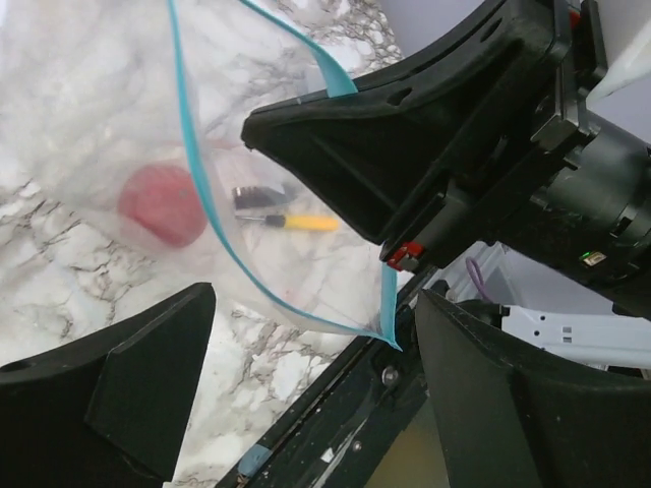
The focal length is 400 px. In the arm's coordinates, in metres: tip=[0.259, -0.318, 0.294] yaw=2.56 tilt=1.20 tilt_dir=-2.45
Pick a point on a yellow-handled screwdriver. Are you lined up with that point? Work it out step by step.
Yellow-handled screwdriver: pixel (301, 223)
Where the gripper would land if it went straight down: (136, 322)
Offset right in the image ≈ 0.174 m
Offset up in the image ≈ 0.124 m
Image right, in the arm's axes = (cos(yaw), sin(yaw)) = (cos(2.56), sin(2.56)) = (-0.836, 0.549)
Image up, in the arm's axes = (-sin(yaw), cos(yaw)) = (-0.549, -0.836)
Move = offset right × image right + offset up × image up = 0.174 × (-0.836, 0.549) + 0.124 × (-0.549, -0.836) = (-0.214, -0.008) m
Goal = tip + move = (0.259, -0.318) + (-0.214, -0.008) = (0.045, -0.326) m
Length of the move = √((-0.214)² + (-0.008)²) = 0.214 m
Lined up (within 0.02 m)? 0.214 ≥ 0.02, so no
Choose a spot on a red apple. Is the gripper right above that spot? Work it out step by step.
Red apple: pixel (159, 198)
Where the gripper would land if it went straight down: (136, 322)
Offset right in the image ≈ 0.007 m
Offset up in the image ≈ 0.120 m
Image right, in the arm's axes = (cos(yaw), sin(yaw)) = (cos(2.56), sin(2.56)) = (-0.836, 0.549)
Image up, in the arm's axes = (-sin(yaw), cos(yaw)) = (-0.549, -0.836)
Move = offset right × image right + offset up × image up = 0.007 × (-0.836, 0.549) + 0.120 × (-0.549, -0.836) = (-0.072, -0.096) m
Goal = tip + move = (0.259, -0.318) + (-0.072, -0.096) = (0.187, -0.414) m
Length of the move = √((-0.072)² + (-0.096)²) = 0.120 m
Lined up (within 0.02 m)? 0.120 ≥ 0.02, so no
